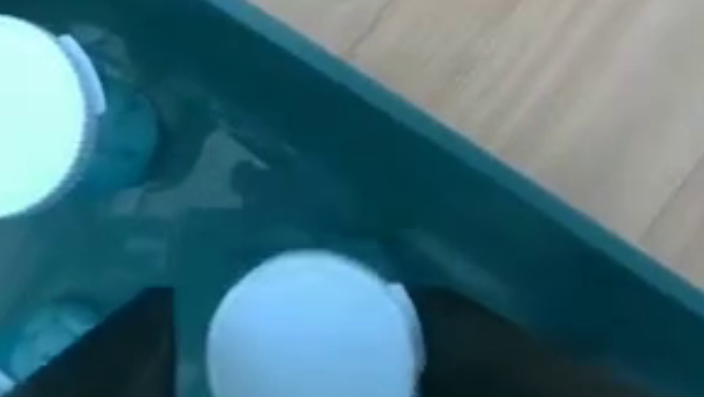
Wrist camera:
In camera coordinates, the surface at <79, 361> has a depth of 7.8 centimetres.
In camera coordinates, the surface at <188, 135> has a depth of 15.7 centimetres.
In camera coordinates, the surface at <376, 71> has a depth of 15.9 centimetres.
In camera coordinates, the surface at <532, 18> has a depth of 16.0 centimetres.
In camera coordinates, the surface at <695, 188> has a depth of 16.5 centimetres.
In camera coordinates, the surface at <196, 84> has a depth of 15.3 centimetres.
